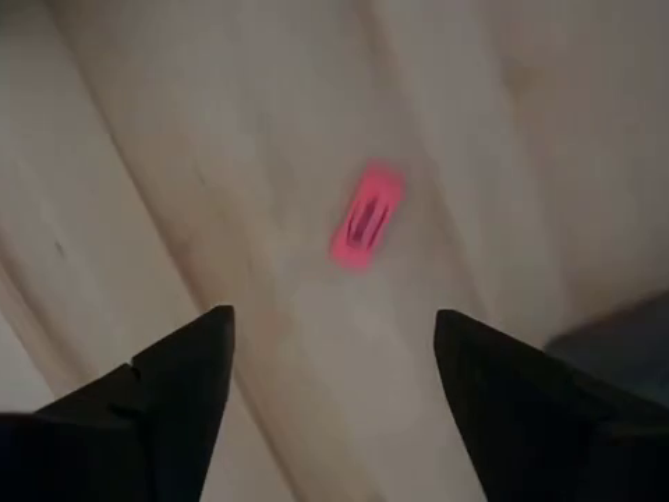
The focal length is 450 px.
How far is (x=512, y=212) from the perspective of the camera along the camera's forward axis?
247 mm

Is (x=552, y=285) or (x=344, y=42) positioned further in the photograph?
(x=552, y=285)

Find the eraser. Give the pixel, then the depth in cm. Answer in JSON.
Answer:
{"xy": [365, 216], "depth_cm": 23.5}

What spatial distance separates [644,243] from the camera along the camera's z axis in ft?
0.851

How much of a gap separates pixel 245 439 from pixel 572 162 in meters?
0.234

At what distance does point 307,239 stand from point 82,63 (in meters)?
0.137

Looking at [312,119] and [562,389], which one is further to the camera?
[312,119]

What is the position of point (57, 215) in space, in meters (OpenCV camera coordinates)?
(-0.140, -0.018, 0.218)

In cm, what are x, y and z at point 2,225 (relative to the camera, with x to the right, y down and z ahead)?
(-16.8, -1.3, 21.5)

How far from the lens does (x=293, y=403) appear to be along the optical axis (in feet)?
0.834

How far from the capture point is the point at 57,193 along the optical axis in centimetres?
21.6

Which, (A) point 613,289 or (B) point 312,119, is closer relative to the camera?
(B) point 312,119

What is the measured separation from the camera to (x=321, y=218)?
0.770ft

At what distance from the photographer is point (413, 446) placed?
269 millimetres

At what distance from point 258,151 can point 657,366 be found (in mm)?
234

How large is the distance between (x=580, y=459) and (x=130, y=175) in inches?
8.52

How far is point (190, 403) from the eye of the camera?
0.073m

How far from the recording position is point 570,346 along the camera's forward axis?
0.840ft
